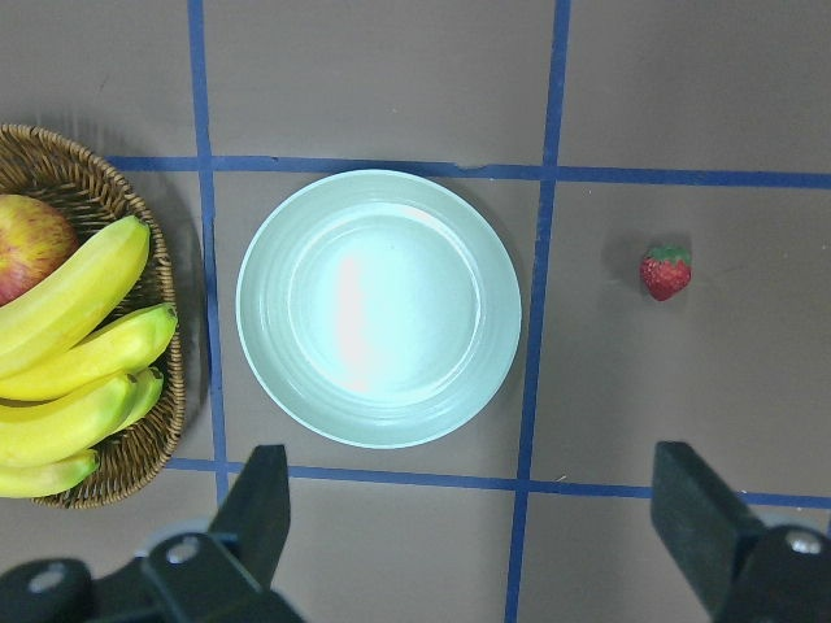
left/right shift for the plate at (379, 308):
0.051 meters left
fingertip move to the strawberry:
0.139 meters right, 0.018 meters up, 0.248 meters forward
